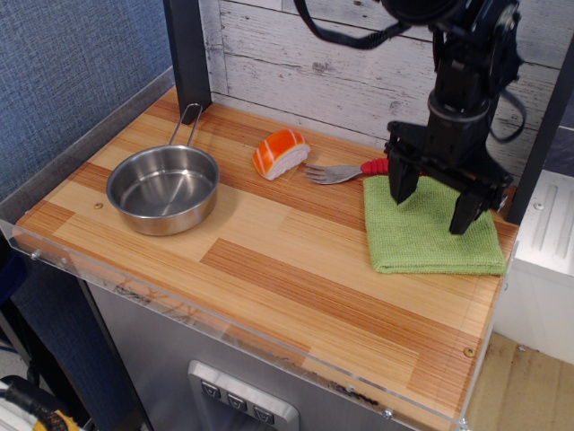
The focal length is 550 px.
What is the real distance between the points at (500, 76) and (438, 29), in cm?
4.9
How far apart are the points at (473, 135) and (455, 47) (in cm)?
6.6
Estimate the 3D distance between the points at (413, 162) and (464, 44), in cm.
10.4
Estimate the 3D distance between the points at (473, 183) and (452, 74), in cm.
9.4
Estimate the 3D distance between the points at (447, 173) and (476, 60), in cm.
9.7
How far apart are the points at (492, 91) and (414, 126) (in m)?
0.09
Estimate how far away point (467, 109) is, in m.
0.36
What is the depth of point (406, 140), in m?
0.42
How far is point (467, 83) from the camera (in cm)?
34.5
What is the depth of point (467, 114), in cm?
36.1
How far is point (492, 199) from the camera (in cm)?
39.6
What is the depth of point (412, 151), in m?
0.43
